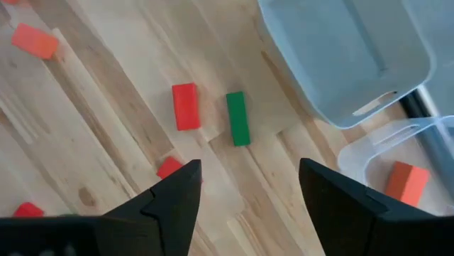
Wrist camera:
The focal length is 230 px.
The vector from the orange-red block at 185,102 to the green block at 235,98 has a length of 3 in.
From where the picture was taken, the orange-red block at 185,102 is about 12 in away.
